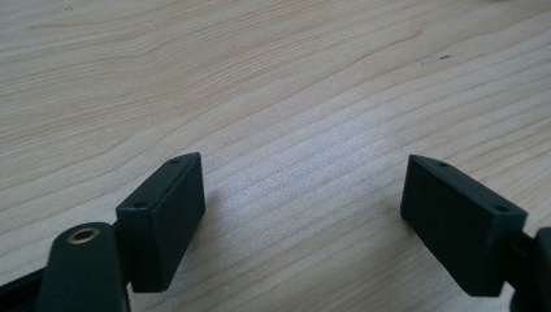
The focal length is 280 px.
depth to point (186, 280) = 4 inches
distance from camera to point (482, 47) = 6 inches
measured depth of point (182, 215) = 3 inches
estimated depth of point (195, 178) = 3 inches
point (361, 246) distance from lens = 4 inches
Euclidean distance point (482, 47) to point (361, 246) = 5 inches
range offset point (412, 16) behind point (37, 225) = 2 inches
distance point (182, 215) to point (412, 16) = 6 inches
